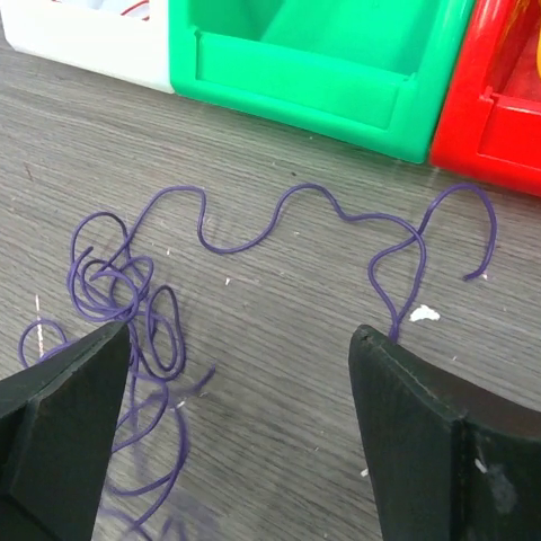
Find: distance between gripper tips and the red plastic bin seen at 519,140. I need it in centimetres.
11.2 cm
Left/right offset of the white bin seen at 77,33 with respect to the end effector, in centimetres?
left 8.2 cm
What's the horizontal offset of the green bin seen at 336,67 from the tool tip in this view, in centimetres?
right 3.8 cm
How much further along its pointing direction must the tool tip go to reach the level of the white bin seen at 77,33, in centimetres?
17.0 cm
